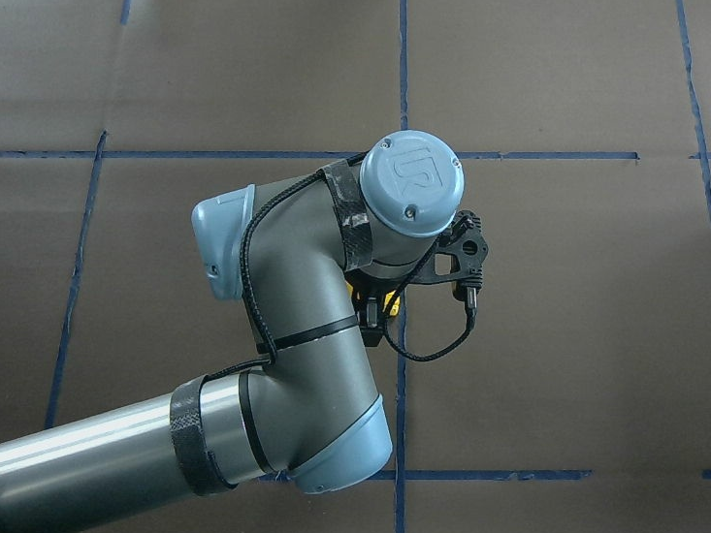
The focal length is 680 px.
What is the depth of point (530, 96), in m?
0.934
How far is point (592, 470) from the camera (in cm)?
76.2
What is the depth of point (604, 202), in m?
0.881
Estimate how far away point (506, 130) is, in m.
0.913
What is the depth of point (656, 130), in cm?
91.8
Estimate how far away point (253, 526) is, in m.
0.738
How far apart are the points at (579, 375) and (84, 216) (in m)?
0.644
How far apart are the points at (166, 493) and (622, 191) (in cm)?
65.3
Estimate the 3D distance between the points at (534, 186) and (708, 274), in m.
0.242
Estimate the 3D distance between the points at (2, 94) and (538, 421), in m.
0.831
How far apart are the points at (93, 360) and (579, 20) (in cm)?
78.6
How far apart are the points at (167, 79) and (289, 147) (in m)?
0.203
